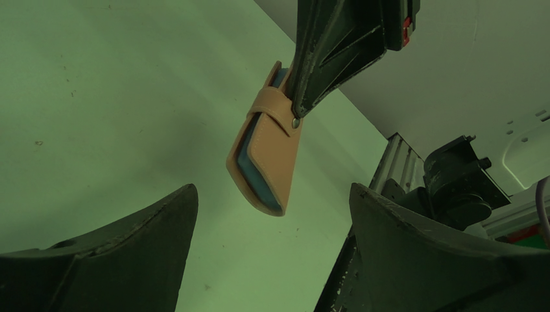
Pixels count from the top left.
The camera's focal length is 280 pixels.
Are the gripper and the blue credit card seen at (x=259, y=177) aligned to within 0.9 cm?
no

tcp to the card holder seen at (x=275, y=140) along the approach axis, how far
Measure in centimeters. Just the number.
4.6

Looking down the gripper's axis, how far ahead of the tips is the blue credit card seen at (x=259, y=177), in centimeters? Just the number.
2.2

